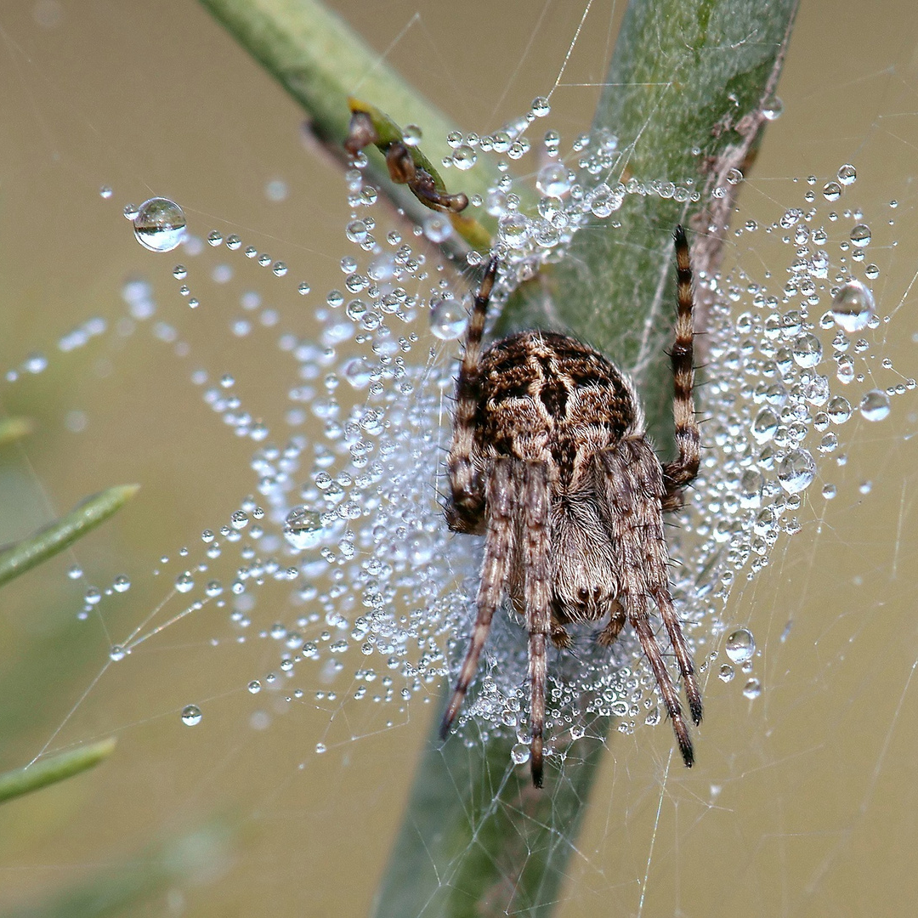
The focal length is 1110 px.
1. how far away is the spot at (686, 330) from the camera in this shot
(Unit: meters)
0.024 meters.
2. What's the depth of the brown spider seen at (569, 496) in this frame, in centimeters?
2.6 centimeters.
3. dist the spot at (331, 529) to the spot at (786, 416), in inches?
0.5 inches.
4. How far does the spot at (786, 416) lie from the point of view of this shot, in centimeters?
2.8 centimeters.
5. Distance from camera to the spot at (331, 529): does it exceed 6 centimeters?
Nope.
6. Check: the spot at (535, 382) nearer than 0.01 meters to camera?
Nope.
